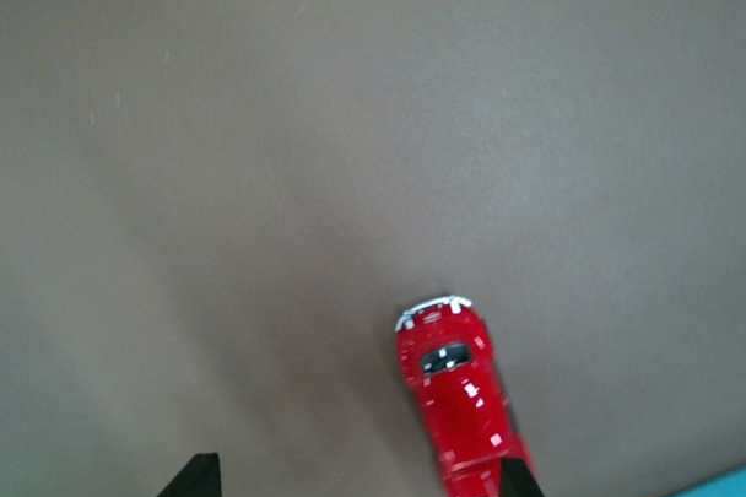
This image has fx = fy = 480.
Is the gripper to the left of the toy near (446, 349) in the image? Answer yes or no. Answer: yes
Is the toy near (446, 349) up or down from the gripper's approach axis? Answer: up
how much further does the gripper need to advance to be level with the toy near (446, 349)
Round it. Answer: about 2 in
